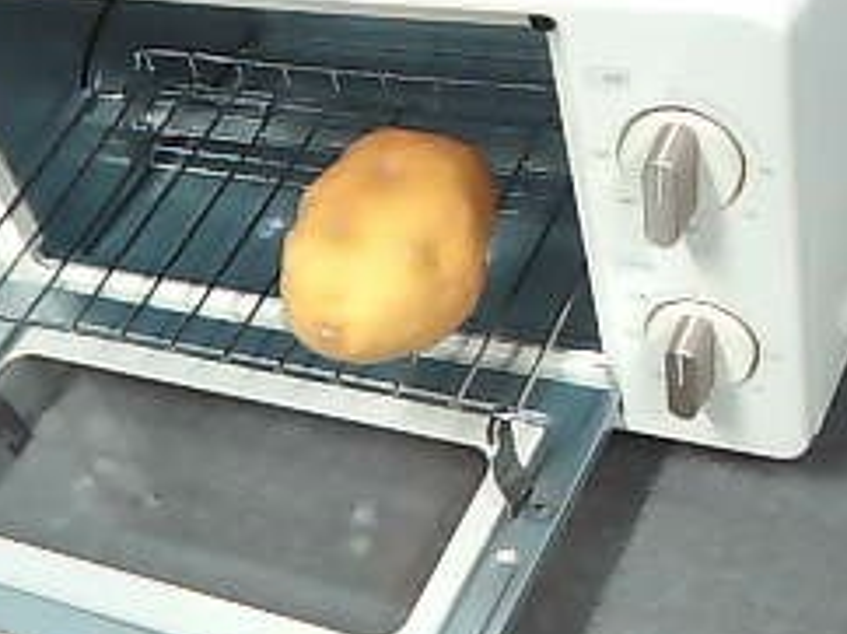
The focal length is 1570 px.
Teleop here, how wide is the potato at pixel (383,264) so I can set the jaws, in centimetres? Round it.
~6 cm
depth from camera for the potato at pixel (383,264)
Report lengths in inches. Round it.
~19 in
